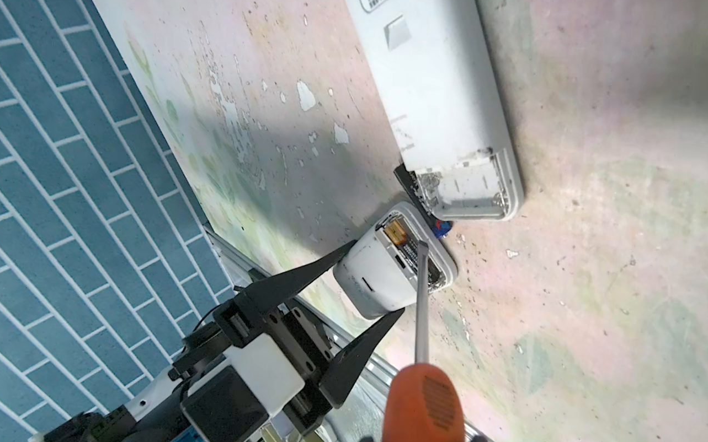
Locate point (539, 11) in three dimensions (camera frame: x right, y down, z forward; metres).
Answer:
(0.060, -0.063, 0.115)

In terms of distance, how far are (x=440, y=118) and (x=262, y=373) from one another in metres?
0.133

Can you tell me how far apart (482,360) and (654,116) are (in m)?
0.177

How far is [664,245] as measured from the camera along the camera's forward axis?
112 mm

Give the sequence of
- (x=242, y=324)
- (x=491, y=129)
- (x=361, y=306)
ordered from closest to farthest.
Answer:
(x=491, y=129) → (x=242, y=324) → (x=361, y=306)

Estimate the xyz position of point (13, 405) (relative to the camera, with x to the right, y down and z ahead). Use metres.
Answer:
(-0.530, 0.278, 0.682)

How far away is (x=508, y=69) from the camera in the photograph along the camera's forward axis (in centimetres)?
13.1

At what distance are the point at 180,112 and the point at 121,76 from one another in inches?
8.85

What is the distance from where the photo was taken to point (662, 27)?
91 millimetres

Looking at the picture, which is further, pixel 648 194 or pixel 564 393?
pixel 564 393

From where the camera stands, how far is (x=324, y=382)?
0.244 metres

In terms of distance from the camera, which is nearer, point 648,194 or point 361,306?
point 648,194

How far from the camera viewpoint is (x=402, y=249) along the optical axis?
22.0 cm

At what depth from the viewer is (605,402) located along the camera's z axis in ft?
0.535

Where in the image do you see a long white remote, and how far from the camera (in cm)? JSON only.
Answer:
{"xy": [424, 45], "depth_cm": 13.8}

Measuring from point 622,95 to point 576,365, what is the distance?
0.412 feet

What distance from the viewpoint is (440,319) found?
250mm

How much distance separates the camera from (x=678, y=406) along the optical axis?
0.432 feet

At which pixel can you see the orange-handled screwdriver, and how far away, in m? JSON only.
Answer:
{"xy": [424, 412], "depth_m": 0.083}
